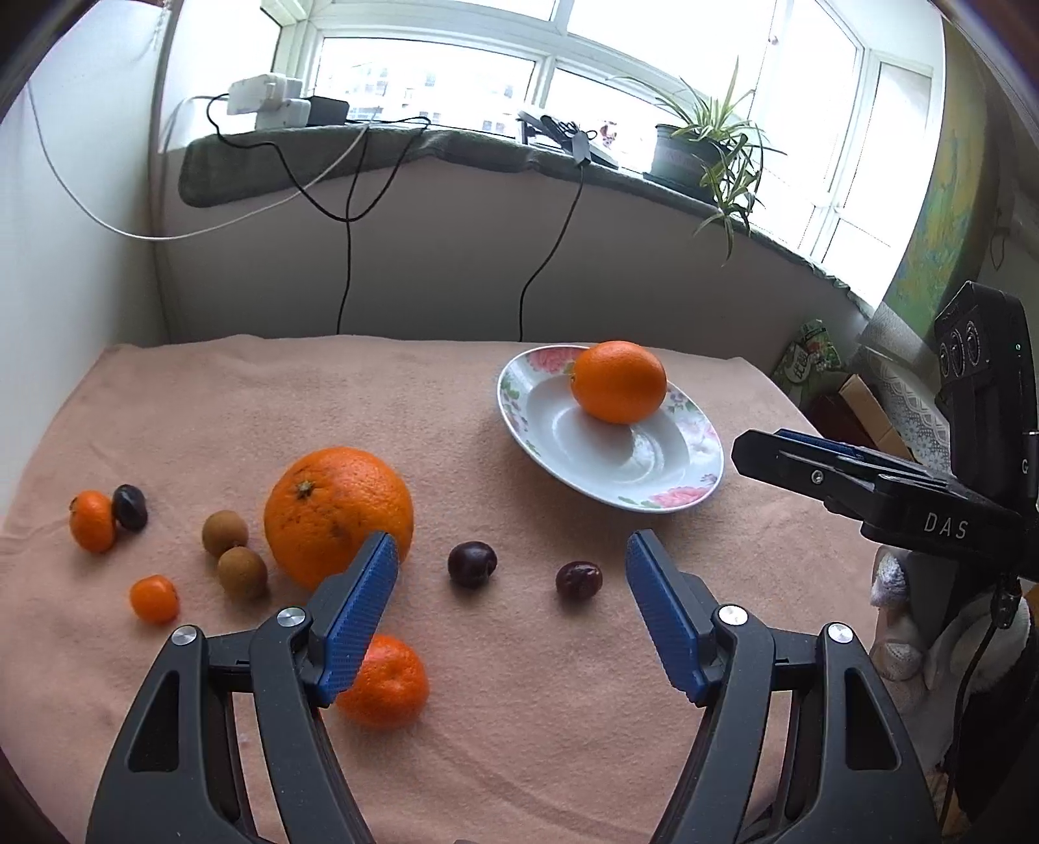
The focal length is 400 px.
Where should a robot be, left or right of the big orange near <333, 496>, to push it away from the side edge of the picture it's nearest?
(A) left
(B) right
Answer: A
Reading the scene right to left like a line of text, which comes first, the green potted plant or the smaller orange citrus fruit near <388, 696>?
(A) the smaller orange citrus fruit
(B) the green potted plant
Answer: B
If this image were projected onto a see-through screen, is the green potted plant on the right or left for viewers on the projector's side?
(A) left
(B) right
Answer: B
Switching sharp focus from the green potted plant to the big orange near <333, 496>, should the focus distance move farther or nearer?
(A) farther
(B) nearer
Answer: B
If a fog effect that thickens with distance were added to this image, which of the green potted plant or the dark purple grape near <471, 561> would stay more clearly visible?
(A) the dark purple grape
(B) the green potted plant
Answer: A
